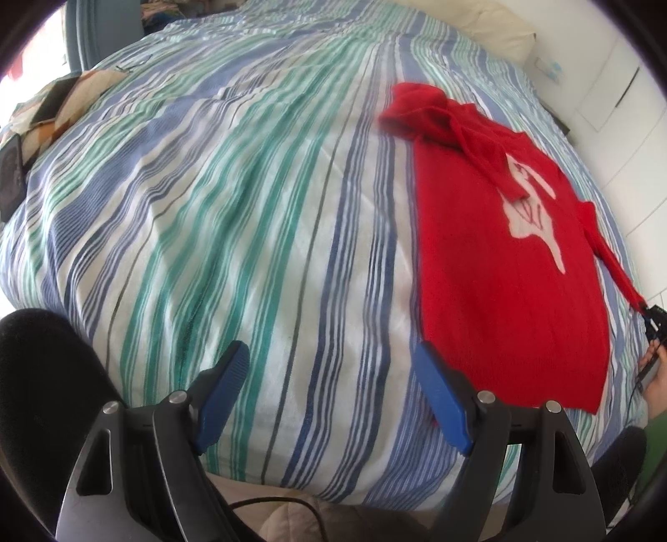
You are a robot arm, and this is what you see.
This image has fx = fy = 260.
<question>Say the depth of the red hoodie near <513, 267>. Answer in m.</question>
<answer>Roughly 0.187 metres.</answer>
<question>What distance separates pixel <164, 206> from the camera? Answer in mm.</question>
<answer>Roughly 159 millimetres.</answer>
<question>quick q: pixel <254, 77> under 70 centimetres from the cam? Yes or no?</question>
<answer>Yes.</answer>
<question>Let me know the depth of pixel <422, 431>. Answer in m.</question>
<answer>Roughly 0.126 metres.</answer>
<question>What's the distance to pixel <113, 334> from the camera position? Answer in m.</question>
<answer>Roughly 0.112 metres.</answer>
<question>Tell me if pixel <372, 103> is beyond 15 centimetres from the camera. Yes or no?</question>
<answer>Yes.</answer>
